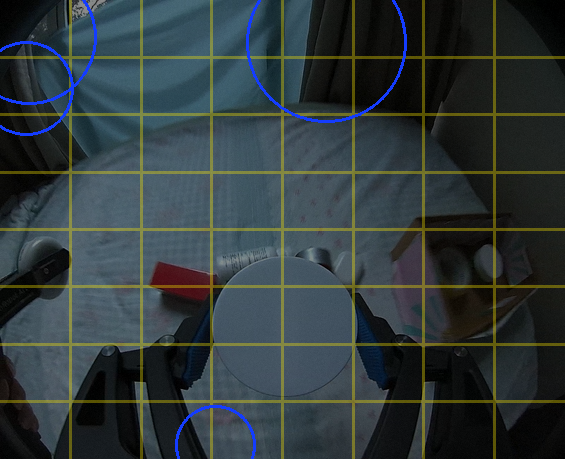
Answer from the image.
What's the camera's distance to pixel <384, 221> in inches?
As far as I can tell, pixel <384, 221> is 14.2 inches from the camera.
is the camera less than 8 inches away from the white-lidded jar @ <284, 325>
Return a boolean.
True
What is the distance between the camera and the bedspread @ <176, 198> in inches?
The bedspread @ <176, 198> has a depth from the camera of 15.5 inches.
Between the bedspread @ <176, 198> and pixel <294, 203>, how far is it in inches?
Straight-line distance, pixel <294, 203> to the bedspread @ <176, 198>: 9.2 inches.
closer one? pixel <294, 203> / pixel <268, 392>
In the depth comparison of pixel <294, 203> and pixel <268, 392>, the closer one is pixel <268, 392>.
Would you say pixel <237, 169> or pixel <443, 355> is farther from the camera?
Of pixel <237, 169> and pixel <443, 355>, the camera is farther from pixel <237, 169>.
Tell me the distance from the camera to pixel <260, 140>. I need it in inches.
The distance from the camera to pixel <260, 140> is 18.9 inches.
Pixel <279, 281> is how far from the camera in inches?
From the viewpoint of this photo, pixel <279, 281> is 3.8 inches away.
